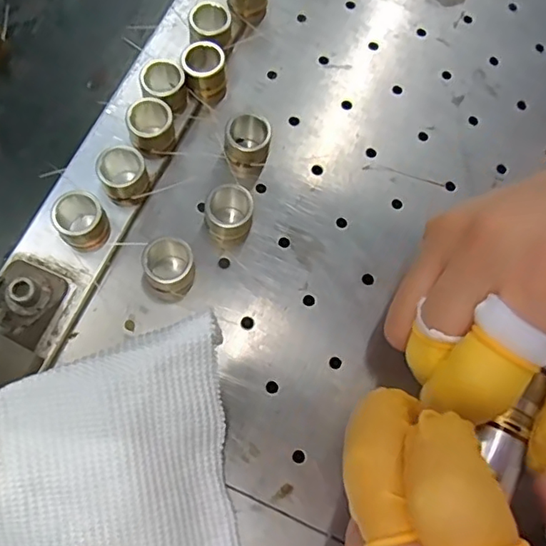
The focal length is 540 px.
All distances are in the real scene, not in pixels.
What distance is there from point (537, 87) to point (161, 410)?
0.25m

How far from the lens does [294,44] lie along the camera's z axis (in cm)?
27.7

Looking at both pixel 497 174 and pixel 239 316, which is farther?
pixel 497 174

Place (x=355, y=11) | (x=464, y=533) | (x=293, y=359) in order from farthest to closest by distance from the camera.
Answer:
(x=355, y=11) > (x=293, y=359) > (x=464, y=533)

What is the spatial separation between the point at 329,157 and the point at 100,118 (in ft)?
0.37

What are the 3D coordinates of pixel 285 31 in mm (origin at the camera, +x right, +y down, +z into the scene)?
(6, -126, 279)

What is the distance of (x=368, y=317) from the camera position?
0.24 meters

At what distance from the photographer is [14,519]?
0.572 feet

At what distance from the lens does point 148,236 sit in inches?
9.35

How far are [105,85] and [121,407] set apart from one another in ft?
0.54

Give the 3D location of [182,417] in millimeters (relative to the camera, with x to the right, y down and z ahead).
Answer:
(-33, 52, 194)

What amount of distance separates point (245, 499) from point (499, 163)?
0.635 ft

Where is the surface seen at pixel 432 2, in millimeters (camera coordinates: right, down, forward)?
(86, -148, 297)

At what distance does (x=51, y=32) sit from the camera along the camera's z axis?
27.5 cm

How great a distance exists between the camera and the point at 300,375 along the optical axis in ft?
0.74

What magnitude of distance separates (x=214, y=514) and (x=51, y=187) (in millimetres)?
158

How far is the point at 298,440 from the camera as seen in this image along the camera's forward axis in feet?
0.71

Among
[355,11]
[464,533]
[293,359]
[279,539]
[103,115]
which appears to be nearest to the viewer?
[464,533]

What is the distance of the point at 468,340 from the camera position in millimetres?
161

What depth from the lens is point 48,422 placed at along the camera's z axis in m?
0.18

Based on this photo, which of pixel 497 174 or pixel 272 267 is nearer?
pixel 272 267

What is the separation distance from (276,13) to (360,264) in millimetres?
143
